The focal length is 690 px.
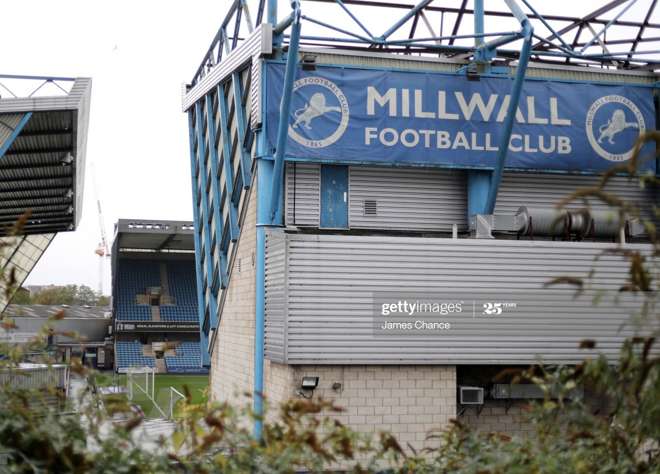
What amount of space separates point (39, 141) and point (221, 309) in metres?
11.3

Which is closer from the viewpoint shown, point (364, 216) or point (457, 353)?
point (457, 353)

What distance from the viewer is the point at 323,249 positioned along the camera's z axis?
16203 millimetres

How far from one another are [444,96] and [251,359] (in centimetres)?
923

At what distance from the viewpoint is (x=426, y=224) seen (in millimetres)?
19922

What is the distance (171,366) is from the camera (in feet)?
203

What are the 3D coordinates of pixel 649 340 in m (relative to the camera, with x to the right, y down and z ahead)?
(1.76, 0.57, 3.79)

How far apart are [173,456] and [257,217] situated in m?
15.2

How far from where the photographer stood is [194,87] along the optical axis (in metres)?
27.1

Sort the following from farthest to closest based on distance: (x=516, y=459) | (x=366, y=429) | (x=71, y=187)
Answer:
(x=71, y=187) > (x=366, y=429) > (x=516, y=459)

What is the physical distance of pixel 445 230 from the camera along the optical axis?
2011 cm

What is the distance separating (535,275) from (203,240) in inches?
579

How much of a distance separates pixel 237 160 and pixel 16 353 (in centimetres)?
1846

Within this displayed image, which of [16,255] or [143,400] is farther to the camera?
[16,255]

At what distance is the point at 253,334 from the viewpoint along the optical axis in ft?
63.6

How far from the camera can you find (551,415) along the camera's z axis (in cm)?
529

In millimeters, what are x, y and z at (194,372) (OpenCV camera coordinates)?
(-12088, 12065, 61375)

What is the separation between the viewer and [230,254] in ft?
76.5

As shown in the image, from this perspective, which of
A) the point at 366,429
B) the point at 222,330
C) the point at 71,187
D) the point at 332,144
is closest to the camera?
the point at 366,429

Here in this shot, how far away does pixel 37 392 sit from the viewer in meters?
4.14

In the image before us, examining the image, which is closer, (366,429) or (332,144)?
(366,429)

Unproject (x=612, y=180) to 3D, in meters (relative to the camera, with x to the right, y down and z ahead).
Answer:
(8.34, -1.66, 20.30)

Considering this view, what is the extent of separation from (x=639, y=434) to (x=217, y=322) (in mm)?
21995
